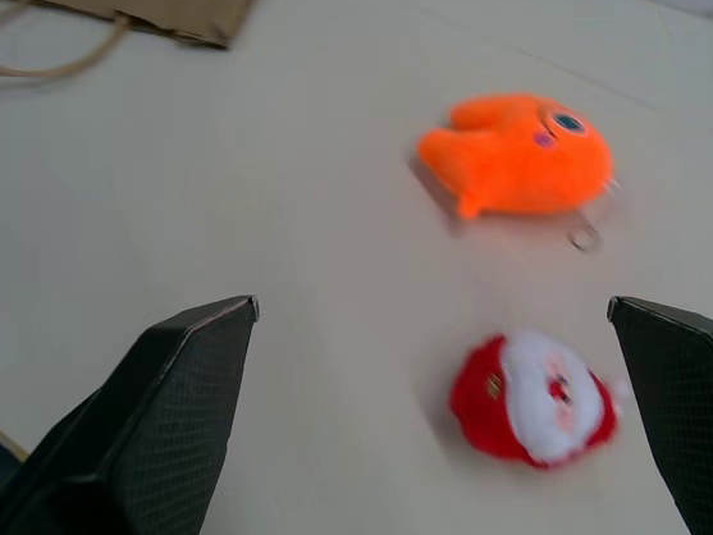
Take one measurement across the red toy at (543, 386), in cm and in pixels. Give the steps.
Actual size: about 5.3 cm
Edges: (504, 459), (566, 347)
Apparent size = sqrt((566 - 504)^2 + (459 - 347)^2) = 128 px
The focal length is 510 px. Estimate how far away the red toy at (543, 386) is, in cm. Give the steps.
Depth = focal length * actual size / apparent size = 510 * 5.3 / 128 = 21.1 cm
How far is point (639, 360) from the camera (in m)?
0.09
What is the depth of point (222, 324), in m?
0.08
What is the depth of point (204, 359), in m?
0.08
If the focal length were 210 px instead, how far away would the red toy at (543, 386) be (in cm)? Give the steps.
Depth = focal length * actual size / apparent size = 210 * 5.3 / 128 = 8.7 cm
